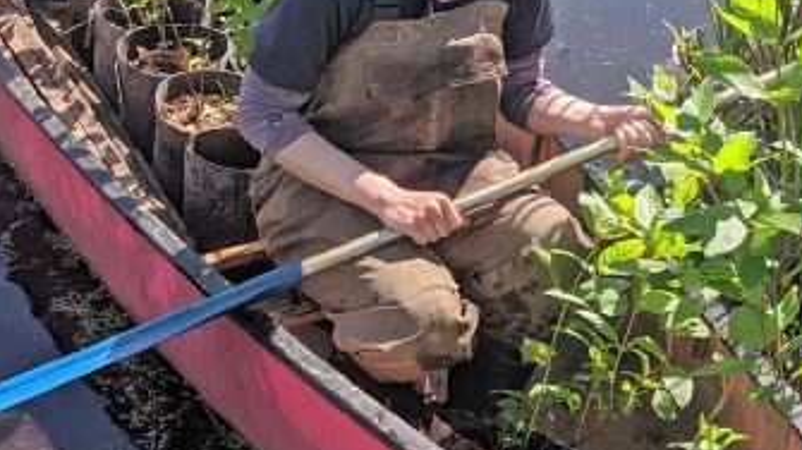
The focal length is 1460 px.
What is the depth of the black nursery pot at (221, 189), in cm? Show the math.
Endpoints: (222, 128), (218, 249)
Real size ≈ 34.5 cm
Apparent size = √((222 − 218)² + (249 − 128)²) = 121 px
Depth = focal length × real size / apparent size = 1460 × 34.5 / 121 = 416.3 cm
